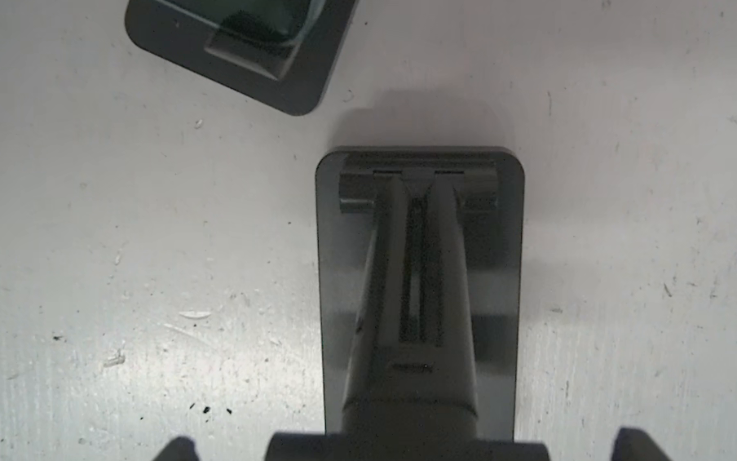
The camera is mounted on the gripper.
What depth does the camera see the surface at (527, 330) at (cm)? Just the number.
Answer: 21.5
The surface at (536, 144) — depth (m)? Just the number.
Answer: 0.198
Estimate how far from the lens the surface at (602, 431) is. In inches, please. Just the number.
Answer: 8.9
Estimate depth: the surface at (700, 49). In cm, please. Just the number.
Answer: 18.9
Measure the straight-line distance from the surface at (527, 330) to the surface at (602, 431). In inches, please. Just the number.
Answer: 2.0
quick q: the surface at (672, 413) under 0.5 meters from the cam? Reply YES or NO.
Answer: YES
